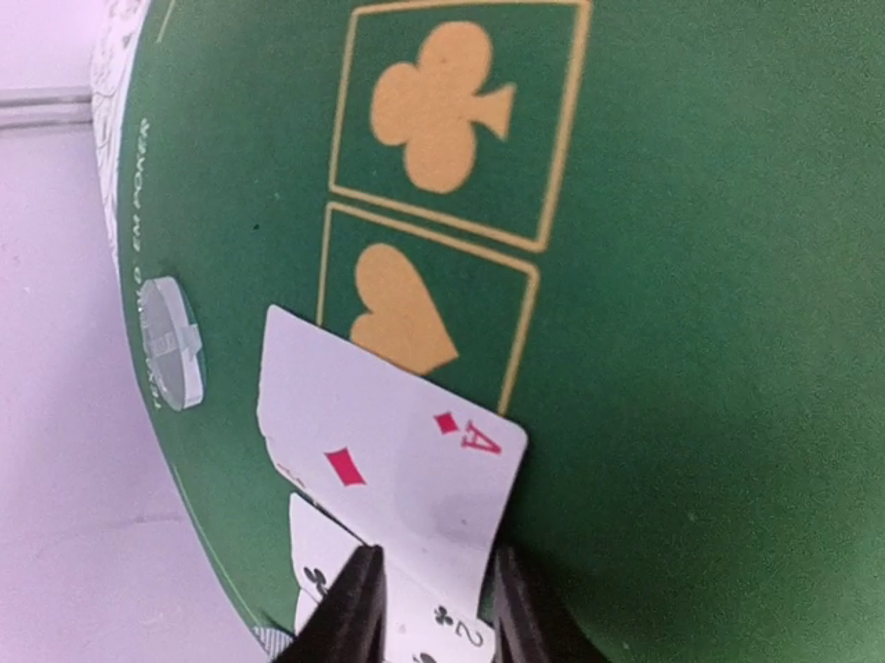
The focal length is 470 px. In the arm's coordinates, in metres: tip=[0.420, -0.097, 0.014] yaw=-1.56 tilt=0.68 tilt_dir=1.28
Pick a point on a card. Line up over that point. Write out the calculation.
Card: pixel (410, 463)
Going straight down, the gripper lands at: (459, 547)
Offset right in the picture ≈ -0.014 m
Offset up in the picture ≈ 0.017 m
Picture right, in the arm's axes = (cos(yaw), sin(yaw)) = (cos(-1.56), sin(-1.56)) = (0.011, -1.000)
Picture up, in the arm's axes = (-sin(yaw), cos(yaw)) = (1.000, 0.011)
Move = offset right · picture right + offset up · picture up = -0.014 · (0.011, -1.000) + 0.017 · (1.000, 0.011) = (0.017, 0.014) m
New position = tip + move = (0.420, -0.097) + (0.017, 0.014) = (0.437, -0.083) m
Distance to move = √(0.017² + 0.014²) = 0.022 m
Already lined up (within 0.02 m)? 0.022 ≥ 0.02, so no
